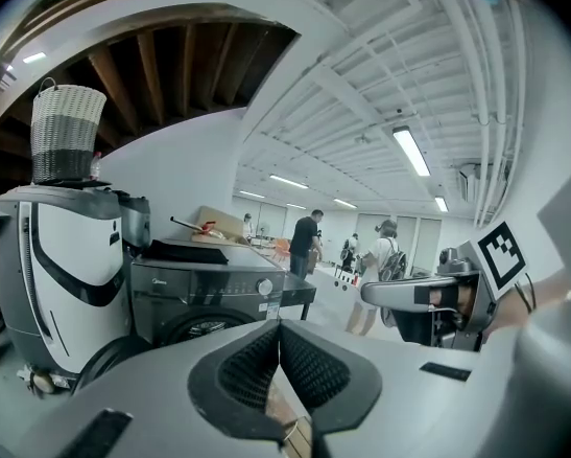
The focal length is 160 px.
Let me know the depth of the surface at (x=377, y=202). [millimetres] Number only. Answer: 5001
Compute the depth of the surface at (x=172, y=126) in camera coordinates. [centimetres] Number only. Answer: 139.2
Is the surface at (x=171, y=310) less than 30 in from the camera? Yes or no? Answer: Yes
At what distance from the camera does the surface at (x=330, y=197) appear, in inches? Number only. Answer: 218.6
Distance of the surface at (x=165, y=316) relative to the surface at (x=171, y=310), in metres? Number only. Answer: 0.038
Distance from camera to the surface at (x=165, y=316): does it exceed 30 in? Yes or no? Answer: No
